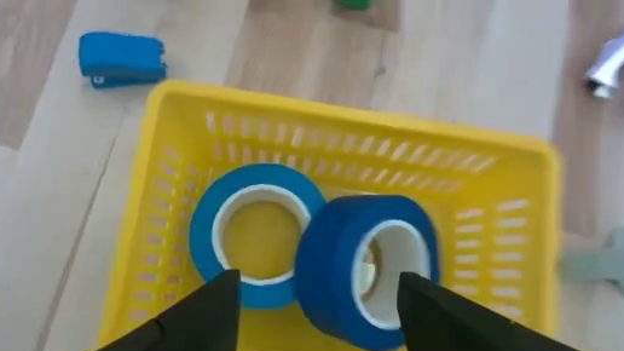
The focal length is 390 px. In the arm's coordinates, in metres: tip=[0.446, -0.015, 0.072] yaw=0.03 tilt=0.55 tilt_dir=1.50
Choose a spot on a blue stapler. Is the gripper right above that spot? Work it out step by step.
Blue stapler: at (120, 59)
Spot straight below the gripper: (304, 289)
Offset right in the picture ≈ -0.083 m
Offset up in the picture ≈ 0.106 m
Picture right, in the arm's axes = (cos(yaw), sin(yaw)) = (cos(0.03), sin(0.03)) = (1.000, 0.030)
Picture up, in the arm's axes = (-sin(yaw), cos(yaw)) = (-0.030, 1.000)
Move = offset right × picture right + offset up × picture up = -0.083 × (1.000, 0.030) + 0.106 × (-0.030, 1.000) = (-0.086, 0.104) m
Goal = tip + move = (0.446, -0.015) + (-0.086, 0.104) = (0.360, 0.089) m
Length of the move = √((-0.086)² + 0.104²) = 0.135 m
Lined up (within 0.02 m)? 0.135 ≥ 0.02, so no
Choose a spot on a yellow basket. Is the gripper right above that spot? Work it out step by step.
Yellow basket: at (198, 133)
Spot straight below the gripper: (304, 289)
Offset right in the picture ≈ -0.042 m
Offset up in the picture ≈ 0.061 m
Picture right, in the arm's axes = (cos(yaw), sin(yaw)) = (cos(0.03), sin(0.03)) = (1.000, 0.030)
Picture up, in the arm's axes = (-sin(yaw), cos(yaw)) = (-0.030, 1.000)
Move = offset right × picture right + offset up × picture up = -0.042 × (1.000, 0.030) + 0.061 × (-0.030, 1.000) = (-0.044, 0.060) m
Goal = tip + move = (0.446, -0.015) + (-0.044, 0.060) = (0.402, 0.045) m
Length of the move = √((-0.044)² + 0.060²) = 0.074 m
Lined up (within 0.02 m)? 0.074 ≥ 0.02, so no
